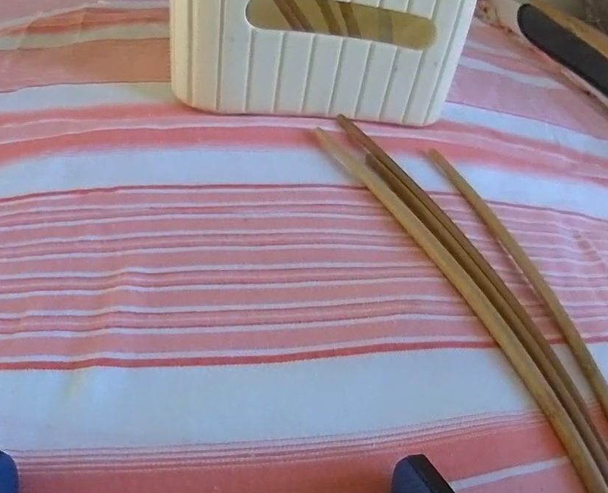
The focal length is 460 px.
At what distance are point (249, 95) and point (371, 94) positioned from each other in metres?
0.066

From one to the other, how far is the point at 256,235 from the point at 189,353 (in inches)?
2.20

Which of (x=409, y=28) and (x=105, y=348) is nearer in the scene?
(x=105, y=348)

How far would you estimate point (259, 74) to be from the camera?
21.8 cm

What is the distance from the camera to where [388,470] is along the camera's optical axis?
0.371ft

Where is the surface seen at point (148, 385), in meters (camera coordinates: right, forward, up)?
(-0.042, 0.116, -0.038)

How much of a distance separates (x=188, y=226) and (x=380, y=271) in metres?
0.072

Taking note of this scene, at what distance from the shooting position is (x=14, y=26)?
0.312m

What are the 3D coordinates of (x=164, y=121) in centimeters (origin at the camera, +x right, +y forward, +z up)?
(-6.6, 21.3, 6.4)

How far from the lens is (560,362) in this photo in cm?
15.1

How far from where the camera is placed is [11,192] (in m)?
0.162

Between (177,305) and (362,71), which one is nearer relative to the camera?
(177,305)

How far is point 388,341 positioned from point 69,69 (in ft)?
0.813

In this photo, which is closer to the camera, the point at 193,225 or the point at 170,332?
the point at 170,332

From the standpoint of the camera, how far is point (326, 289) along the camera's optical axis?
0.508 ft

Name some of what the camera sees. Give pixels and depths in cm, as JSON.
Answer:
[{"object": "white ribbed utensil holder", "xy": [325, 26], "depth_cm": 20.6}]

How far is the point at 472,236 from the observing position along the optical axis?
0.195 m

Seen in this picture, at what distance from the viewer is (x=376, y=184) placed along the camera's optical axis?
0.660ft
